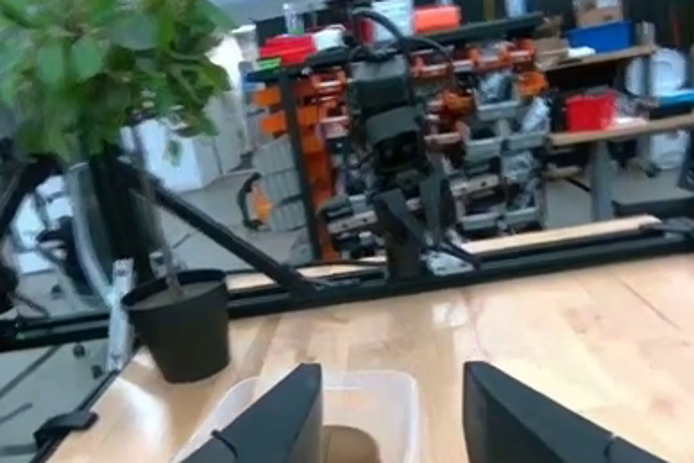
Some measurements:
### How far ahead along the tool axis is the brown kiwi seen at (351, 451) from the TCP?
23.5 cm.

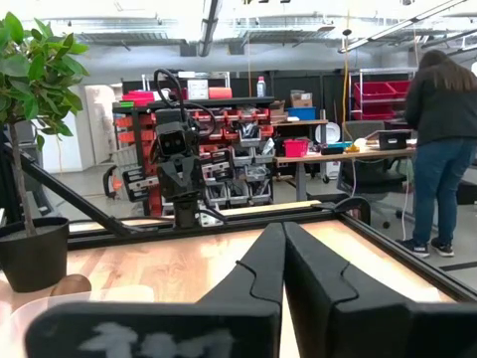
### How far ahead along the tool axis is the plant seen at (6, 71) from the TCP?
31.4 cm.

